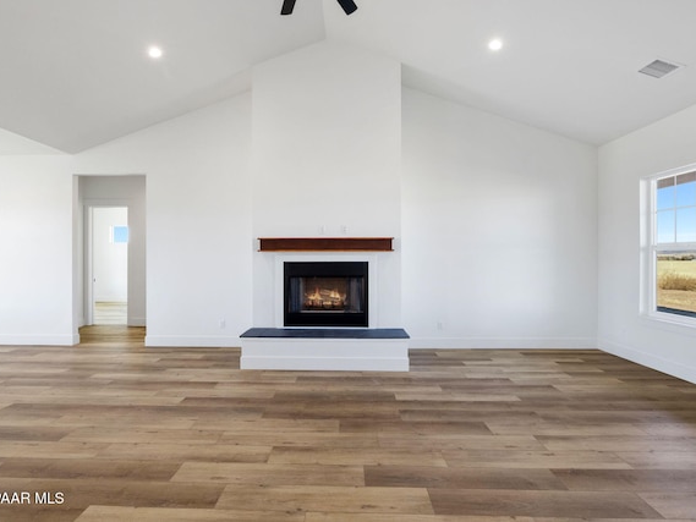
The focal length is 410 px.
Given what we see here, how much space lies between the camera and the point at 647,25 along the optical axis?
3.24 metres

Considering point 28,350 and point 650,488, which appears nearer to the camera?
point 650,488

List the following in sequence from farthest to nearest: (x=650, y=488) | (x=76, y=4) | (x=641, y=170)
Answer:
(x=641, y=170) > (x=76, y=4) > (x=650, y=488)

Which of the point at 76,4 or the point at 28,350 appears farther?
the point at 28,350

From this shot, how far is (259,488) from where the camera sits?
7.02 feet

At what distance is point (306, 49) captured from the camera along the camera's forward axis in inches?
194

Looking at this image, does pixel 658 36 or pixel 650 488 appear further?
pixel 658 36

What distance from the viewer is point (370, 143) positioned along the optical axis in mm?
4895

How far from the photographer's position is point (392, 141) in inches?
192

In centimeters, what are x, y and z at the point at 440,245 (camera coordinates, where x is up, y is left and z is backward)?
(22, -126, -568)

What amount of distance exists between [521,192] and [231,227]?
3989 millimetres

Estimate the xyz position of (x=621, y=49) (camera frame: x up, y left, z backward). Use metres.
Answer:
(1.80, -2.33, -3.60)

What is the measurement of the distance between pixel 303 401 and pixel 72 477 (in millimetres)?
1695

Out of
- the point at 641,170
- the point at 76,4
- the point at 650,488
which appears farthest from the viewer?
the point at 641,170

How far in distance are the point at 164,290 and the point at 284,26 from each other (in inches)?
145

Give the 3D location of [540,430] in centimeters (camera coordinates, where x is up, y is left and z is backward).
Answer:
(-119, -134, -293)

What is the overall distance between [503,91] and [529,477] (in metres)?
4.21

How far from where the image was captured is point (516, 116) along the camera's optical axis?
5.51 metres

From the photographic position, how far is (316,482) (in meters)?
2.21

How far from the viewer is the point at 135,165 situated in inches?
222

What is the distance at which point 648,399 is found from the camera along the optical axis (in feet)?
12.0

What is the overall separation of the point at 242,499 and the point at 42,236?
5350 millimetres

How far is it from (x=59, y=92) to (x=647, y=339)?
6909mm
